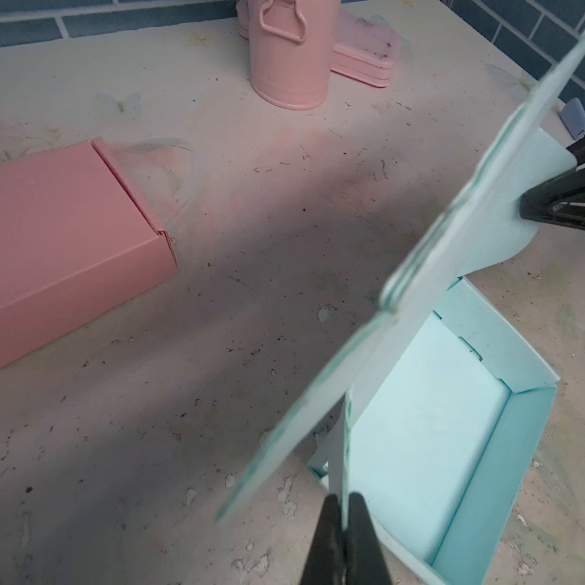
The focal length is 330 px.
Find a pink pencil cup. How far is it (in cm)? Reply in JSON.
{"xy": [293, 29], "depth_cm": 31.3}
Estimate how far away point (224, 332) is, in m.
0.25
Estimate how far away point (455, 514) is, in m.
0.22
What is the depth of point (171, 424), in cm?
21.4
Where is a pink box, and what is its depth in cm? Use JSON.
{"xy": [20, 246], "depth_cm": 20.1}
